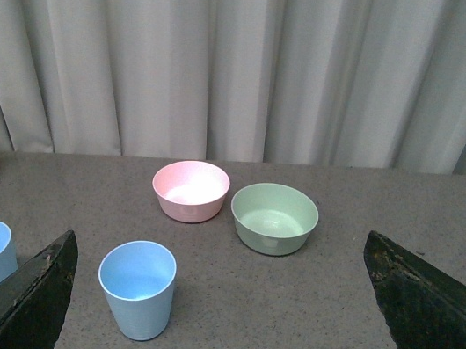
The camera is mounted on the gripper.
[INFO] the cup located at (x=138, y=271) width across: 2.8 in.
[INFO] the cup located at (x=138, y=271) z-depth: 15.7 in.
